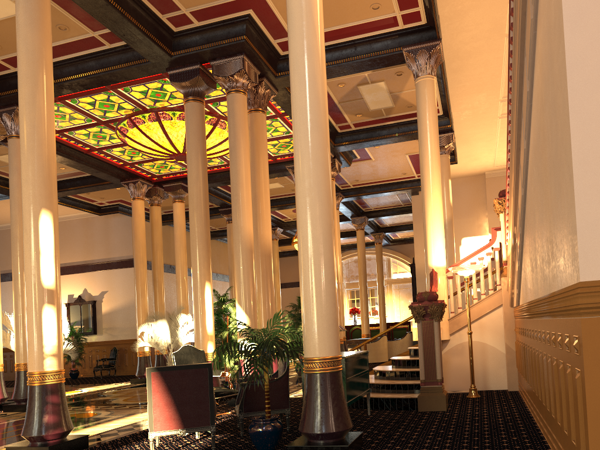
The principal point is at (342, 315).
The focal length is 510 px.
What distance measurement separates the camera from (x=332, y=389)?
4661 millimetres

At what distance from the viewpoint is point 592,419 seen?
2.81m

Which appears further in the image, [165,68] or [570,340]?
[165,68]

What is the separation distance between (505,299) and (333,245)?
4441mm

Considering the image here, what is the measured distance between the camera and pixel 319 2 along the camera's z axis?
15.9 ft

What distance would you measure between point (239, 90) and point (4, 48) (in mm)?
3927

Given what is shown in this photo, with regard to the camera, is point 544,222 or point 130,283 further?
point 130,283

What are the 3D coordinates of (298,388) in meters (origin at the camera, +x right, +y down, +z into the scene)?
(-0.84, 1.51, 10.56)

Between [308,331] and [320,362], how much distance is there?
31cm

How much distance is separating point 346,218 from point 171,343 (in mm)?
10154

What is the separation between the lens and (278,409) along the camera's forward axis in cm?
600

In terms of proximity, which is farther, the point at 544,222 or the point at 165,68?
the point at 165,68

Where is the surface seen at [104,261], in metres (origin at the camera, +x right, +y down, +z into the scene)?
(-9.00, -2.08, 19.36)

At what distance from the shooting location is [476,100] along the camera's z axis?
11.9 m

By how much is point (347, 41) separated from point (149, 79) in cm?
385

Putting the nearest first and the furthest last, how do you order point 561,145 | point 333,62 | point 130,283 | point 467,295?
point 561,145 → point 467,295 → point 333,62 → point 130,283

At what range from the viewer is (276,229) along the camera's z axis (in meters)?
22.5

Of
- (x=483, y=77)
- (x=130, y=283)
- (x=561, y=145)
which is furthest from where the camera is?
(x=130, y=283)

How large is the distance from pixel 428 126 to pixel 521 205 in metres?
3.55

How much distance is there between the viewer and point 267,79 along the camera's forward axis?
942cm

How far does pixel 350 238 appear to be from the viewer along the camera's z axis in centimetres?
2836

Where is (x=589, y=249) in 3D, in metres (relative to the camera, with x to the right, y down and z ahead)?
(1.39, -0.37, 2.84)

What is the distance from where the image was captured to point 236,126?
8695 mm
